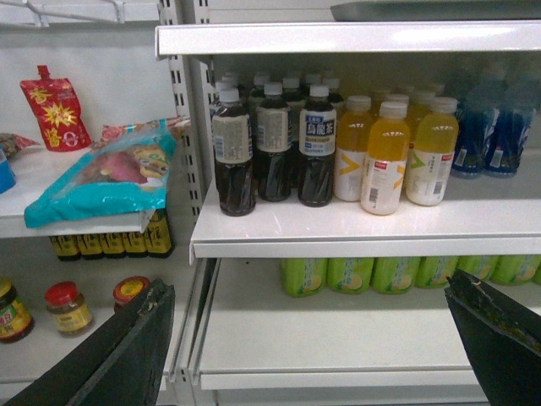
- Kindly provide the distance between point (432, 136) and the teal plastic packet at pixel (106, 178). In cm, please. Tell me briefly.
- The distance of point (432, 136) from the teal plastic packet at pixel (106, 178) is about 52.1cm.
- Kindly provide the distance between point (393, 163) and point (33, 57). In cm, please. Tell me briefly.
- The distance of point (393, 163) from point (33, 57) is about 75.0cm.
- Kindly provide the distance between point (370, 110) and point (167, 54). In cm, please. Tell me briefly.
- The distance of point (370, 110) from point (167, 54) is about 33.4cm.
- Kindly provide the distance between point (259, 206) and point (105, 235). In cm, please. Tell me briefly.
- The distance of point (259, 206) from point (105, 235) is about 48.0cm.
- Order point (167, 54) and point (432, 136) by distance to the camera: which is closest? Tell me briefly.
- Between point (167, 54) and point (432, 136), the one closer to the camera is point (167, 54).
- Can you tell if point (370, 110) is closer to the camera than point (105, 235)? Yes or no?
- Yes
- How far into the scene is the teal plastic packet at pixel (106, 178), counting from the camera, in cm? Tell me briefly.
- The camera sees the teal plastic packet at pixel (106, 178) at a depth of 51.2cm.
